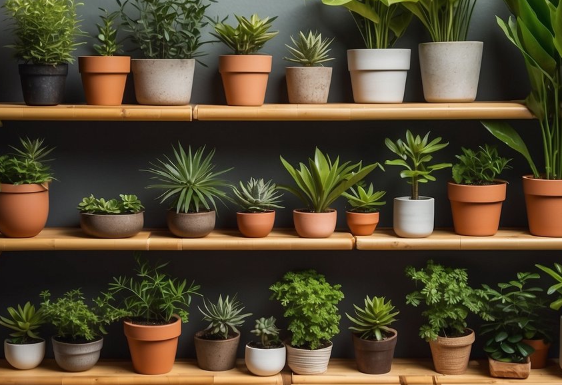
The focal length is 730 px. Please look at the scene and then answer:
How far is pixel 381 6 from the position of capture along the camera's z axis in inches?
85.4

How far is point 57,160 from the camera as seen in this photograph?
2.32 metres

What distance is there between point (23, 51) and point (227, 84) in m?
0.58

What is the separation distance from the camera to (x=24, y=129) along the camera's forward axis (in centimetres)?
231

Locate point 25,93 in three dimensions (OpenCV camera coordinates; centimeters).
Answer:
(-73, -28, 210)

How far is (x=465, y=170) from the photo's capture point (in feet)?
7.06

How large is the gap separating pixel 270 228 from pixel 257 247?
0.07m

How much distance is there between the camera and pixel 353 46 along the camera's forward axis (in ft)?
7.44

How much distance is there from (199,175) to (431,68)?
0.75 metres

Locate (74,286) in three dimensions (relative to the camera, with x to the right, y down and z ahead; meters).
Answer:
(-0.66, 0.30, 2.36)

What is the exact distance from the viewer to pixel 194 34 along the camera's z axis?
2.12 m

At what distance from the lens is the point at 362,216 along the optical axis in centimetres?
213

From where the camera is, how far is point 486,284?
2.28 metres

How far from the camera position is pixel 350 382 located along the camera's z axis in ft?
6.97

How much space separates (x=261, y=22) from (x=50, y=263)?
102cm

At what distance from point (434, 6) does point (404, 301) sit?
0.92 meters

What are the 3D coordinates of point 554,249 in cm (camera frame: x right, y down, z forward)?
(82, 17, 217)

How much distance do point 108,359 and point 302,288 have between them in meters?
0.68
